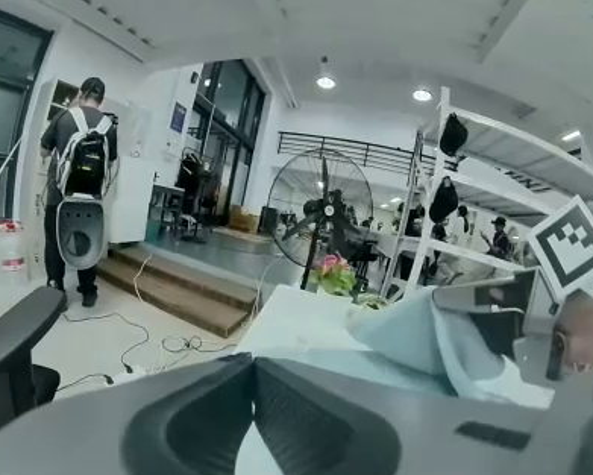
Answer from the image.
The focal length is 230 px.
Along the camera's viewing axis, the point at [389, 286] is 190.4 cm out.
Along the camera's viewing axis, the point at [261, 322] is 42.9 cm out.
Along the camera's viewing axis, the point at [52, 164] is 97.3 cm out.
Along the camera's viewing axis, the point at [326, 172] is 143.7 cm out.
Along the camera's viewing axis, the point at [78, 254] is 109.0 cm out.
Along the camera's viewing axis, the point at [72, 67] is 134.2 cm out.
